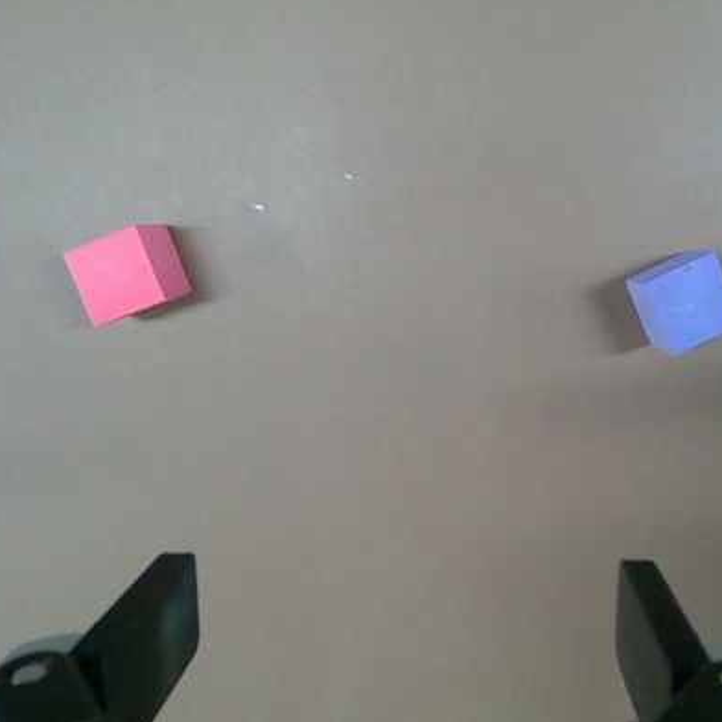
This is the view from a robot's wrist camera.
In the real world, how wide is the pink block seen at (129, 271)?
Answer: 7.4cm, roughly.
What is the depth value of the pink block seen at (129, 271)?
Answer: Roughly 53.0cm.
